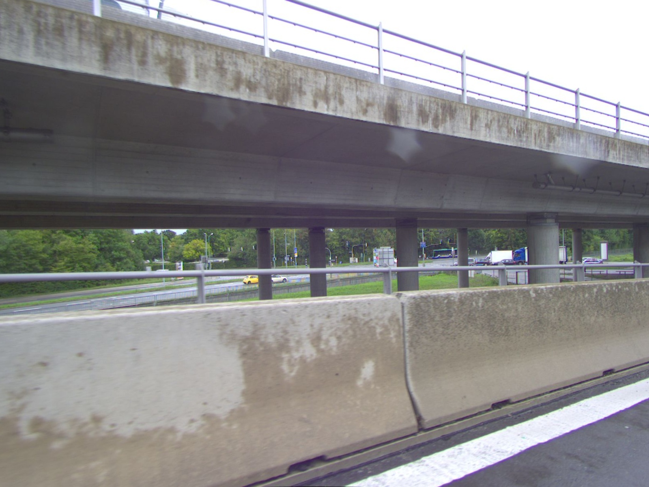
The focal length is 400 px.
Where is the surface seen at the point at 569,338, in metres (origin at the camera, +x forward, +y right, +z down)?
(4.61, 2.78, 1.04)

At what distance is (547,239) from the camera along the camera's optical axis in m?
17.0

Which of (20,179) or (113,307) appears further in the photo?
(113,307)

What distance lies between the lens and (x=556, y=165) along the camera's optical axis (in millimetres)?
13037

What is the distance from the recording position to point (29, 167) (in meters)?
7.28

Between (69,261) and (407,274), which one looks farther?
(69,261)

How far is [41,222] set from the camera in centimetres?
1988

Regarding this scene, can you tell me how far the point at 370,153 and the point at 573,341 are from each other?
6753 mm

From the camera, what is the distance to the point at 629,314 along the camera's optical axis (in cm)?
546

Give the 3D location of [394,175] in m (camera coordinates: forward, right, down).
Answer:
(11.93, 2.07, -1.94)

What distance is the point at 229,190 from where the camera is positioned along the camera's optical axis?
371 inches

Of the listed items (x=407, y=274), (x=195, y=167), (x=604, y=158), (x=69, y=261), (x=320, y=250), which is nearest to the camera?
(x=195, y=167)

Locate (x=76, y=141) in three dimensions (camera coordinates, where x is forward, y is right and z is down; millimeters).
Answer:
(7498, -4714, -1860)

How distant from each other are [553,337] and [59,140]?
8506 mm

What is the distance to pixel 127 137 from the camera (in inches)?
311

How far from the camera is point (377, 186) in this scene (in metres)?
11.7

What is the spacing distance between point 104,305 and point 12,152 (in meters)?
48.0

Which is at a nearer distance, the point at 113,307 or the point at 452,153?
the point at 452,153

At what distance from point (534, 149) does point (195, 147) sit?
8.00m

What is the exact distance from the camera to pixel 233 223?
25.3 m

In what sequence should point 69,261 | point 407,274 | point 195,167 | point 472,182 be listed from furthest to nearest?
point 69,261, point 407,274, point 472,182, point 195,167

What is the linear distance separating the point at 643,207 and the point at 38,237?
85.8m

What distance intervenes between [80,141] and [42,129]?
1.37 meters
